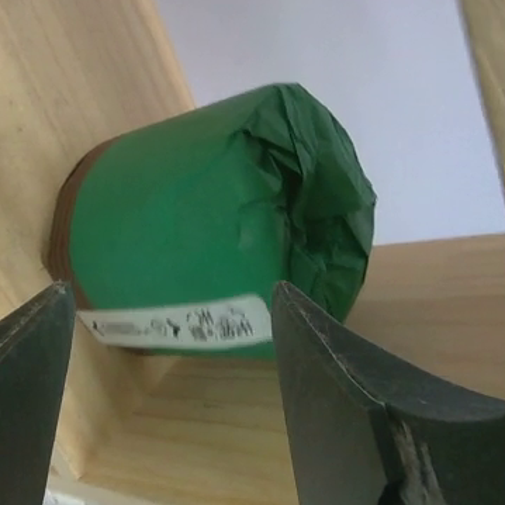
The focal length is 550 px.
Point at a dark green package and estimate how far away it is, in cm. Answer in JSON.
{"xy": [224, 200], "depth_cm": 19.8}
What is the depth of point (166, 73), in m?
0.344
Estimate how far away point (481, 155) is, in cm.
45.2
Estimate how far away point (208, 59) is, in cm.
49.4
